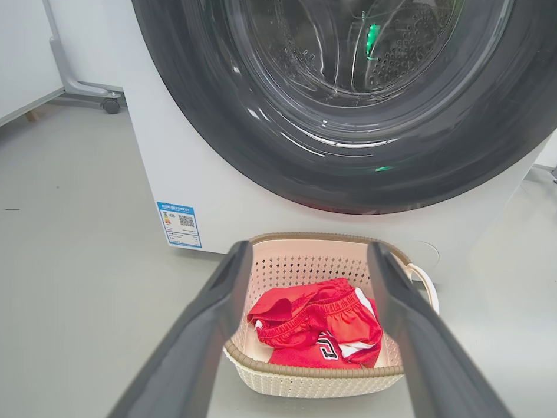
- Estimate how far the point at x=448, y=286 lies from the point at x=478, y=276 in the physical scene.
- 4.4 inches.
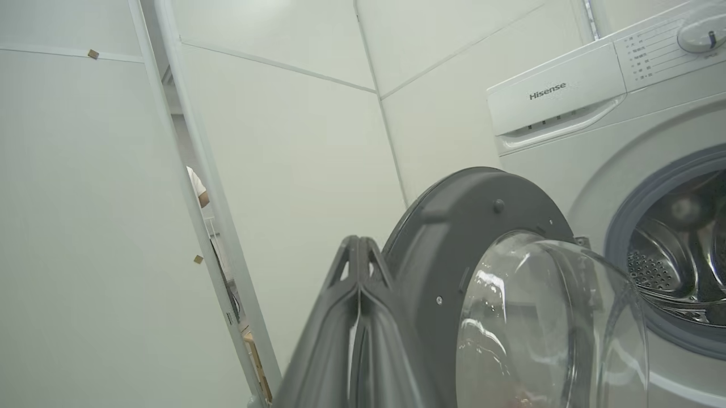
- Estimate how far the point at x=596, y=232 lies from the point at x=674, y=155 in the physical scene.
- 6.2 inches.
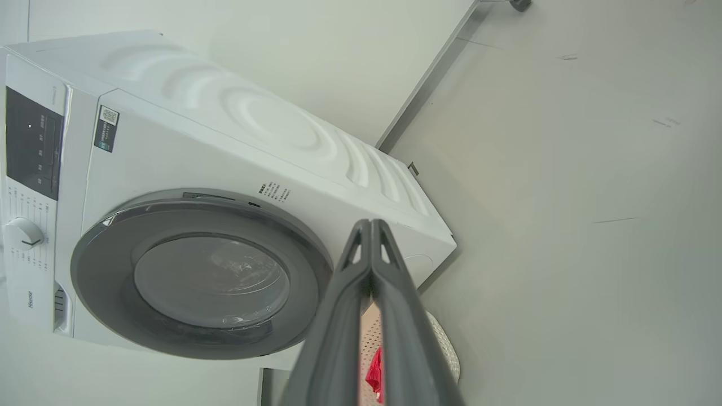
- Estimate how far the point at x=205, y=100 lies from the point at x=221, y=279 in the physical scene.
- 14.3 inches.
